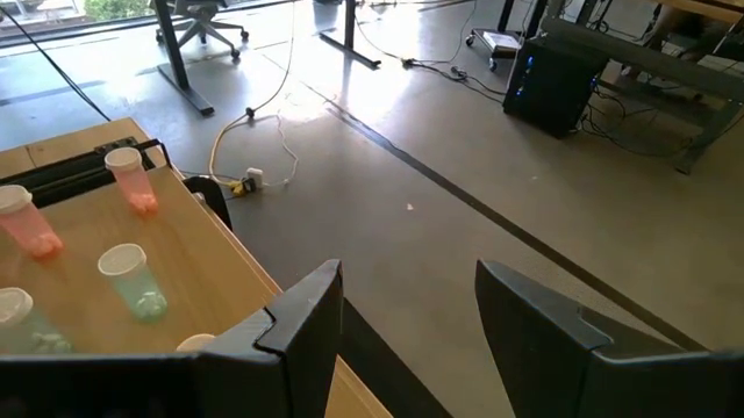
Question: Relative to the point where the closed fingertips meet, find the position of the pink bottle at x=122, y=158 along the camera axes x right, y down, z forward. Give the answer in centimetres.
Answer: (-23.1, -6.2, 21.1)

